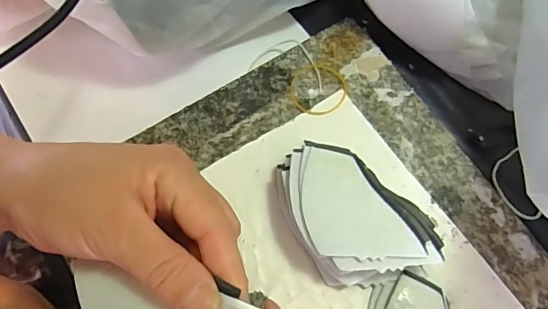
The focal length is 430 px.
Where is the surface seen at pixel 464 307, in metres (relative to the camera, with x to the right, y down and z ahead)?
(0.135, 0.108, 0.309)

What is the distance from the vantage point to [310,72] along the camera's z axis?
36.5cm

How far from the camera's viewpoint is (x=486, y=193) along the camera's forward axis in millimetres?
335

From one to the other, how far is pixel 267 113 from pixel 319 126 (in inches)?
1.71

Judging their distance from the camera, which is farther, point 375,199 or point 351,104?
point 351,104

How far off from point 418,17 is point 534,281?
0.21 metres

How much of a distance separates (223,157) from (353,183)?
0.11m

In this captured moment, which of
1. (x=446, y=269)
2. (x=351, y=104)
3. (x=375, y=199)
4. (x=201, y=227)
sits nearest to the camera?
(x=201, y=227)

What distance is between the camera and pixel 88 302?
222 millimetres

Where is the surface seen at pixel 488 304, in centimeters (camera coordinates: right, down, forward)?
(15.2, 10.6, 31.1)

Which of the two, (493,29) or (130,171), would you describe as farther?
(493,29)

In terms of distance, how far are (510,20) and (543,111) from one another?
103 mm

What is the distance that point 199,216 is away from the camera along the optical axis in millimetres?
201

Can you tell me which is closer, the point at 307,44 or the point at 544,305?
the point at 544,305

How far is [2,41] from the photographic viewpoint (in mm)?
384

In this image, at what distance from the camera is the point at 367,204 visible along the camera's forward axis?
0.28 m

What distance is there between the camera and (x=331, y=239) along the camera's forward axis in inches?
10.96

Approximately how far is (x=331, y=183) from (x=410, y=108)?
0.378ft

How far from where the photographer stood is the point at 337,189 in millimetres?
287

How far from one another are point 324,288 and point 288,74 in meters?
0.17

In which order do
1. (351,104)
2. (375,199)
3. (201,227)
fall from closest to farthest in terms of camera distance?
(201,227) → (375,199) → (351,104)

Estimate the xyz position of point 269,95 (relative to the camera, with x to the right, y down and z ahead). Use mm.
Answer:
(-4, -49, 359)

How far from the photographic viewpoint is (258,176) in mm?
336
